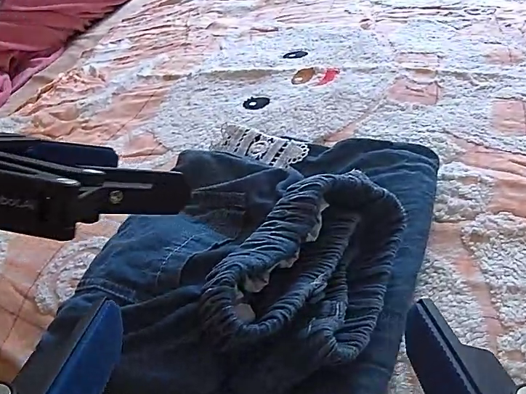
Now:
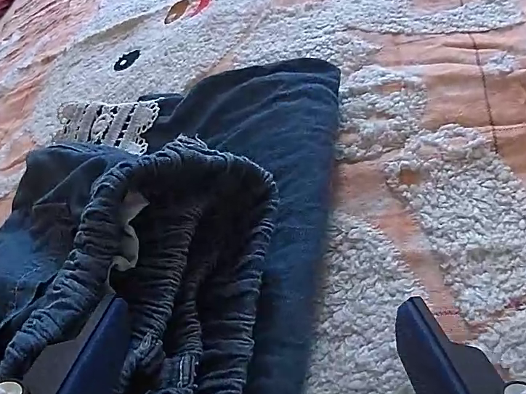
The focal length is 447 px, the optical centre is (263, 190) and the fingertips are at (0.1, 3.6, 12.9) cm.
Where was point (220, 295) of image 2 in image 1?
[362, 274]
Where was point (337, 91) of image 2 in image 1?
[436, 174]
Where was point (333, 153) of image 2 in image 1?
[431, 211]
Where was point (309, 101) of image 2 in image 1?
[423, 174]
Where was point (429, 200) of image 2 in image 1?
[487, 254]
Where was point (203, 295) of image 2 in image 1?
[349, 271]
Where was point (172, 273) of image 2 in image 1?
[338, 251]
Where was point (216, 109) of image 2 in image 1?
[358, 162]
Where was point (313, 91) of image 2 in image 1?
[425, 168]
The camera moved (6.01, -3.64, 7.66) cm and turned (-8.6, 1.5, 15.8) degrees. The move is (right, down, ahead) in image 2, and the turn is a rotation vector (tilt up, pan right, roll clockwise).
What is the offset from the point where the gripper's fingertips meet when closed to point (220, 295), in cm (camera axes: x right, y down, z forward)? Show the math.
Same point in image 1: (362, 274)
Lens distortion: small
With the camera's turn undone = (362, 274) rotated by (8.6, -1.5, -15.8) degrees = (358, 179)
Disparity in x = 358 - 220 = 138 px
Pixels from centre = 358 - 263 = 95 px
Depth = (focal length · move right - pixels from centre · move ahead) / disparity = (447 · 6.01 - 95 · 7.66) / 138 = (2686.47 - 727.7) / 138 = 1958.77 / 138 = 14.2 cm
Right of the camera = (x - centre x) · depth / focal length = (220 - 263) · 14.2 / 447 = -1.4 cm
Down from the camera = (y - centre y) · depth / focal length = (295 - 190) · 14.2 / 447 = 3.3 cm
Offset = (right, down, depth) - fingertips = (-1.4, 3.3, 14.2) - (0.1, 3.6, 12.9) = (-1.5, -0.3, 1.3) cm
Between the fingers? maybe
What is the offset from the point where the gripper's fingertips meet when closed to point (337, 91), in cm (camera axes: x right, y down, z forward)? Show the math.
Same point in image 1: (436, 174)
Lens distortion: too large to triangulate
Depth ≈ 19.5 cm
Right of the camera = (x - centre x) · depth / focal length = (337 - 263) · 19.5 / 447 = 3.2 cm
Down from the camera = (y - centre y) · depth / focal length = (91 - 190) · 19.5 / 447 = -4.3 cm
Offset = (right, down, depth) - fingertips = (3.2, -4.3, 19.5) - (0.1, 3.6, 12.9) = (3.1, -7.9, 6.6) cm
Between the fingers? no
